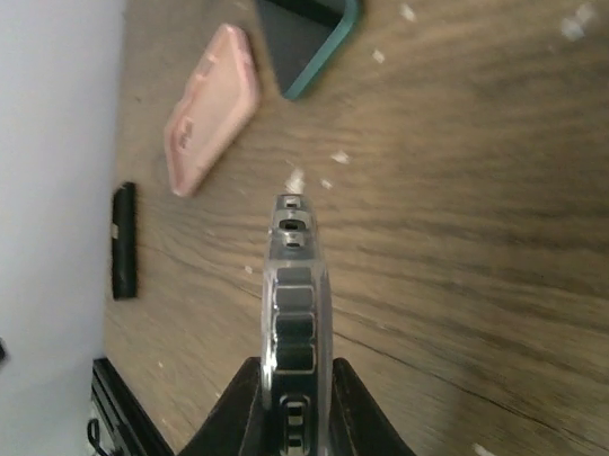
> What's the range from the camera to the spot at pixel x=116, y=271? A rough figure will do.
58 cm
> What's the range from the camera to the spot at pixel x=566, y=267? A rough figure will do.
14 cm
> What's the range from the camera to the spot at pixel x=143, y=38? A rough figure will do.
56 cm
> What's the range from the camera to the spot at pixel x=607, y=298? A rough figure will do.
13 cm
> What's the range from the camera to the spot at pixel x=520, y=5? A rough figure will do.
16 cm
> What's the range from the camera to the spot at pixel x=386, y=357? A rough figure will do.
20 cm
